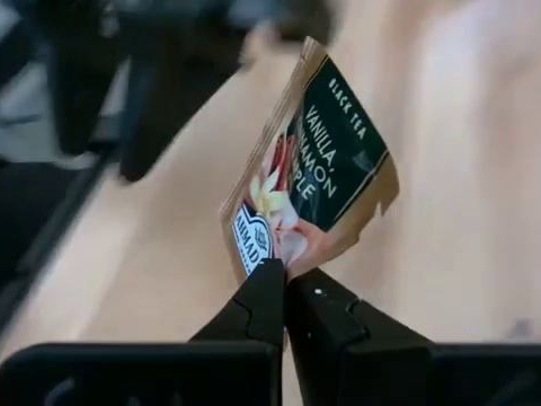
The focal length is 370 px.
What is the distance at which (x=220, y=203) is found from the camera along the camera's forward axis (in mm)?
205

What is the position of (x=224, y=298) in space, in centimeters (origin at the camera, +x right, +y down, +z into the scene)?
(-2.2, 4.6, 17.4)

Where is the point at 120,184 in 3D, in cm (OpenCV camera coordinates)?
(-9.8, -1.2, 23.1)

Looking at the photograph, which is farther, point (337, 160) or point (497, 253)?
point (497, 253)

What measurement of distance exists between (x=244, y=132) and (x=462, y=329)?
0.517ft

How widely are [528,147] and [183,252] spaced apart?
18.1cm

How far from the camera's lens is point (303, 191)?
0.353ft

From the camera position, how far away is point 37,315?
18.8cm

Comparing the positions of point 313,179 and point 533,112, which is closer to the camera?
point 313,179

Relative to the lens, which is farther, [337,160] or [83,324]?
[83,324]

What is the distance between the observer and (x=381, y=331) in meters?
0.064

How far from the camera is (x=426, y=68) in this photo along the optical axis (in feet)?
0.759

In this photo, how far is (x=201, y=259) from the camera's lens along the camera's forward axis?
188mm

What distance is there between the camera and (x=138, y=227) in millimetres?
208

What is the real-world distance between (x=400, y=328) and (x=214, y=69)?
130 mm

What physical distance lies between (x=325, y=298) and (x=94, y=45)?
0.174 m

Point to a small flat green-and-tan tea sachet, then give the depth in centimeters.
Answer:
(319,169), 10.4 centimeters

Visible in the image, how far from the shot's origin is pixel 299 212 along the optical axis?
0.352 feet
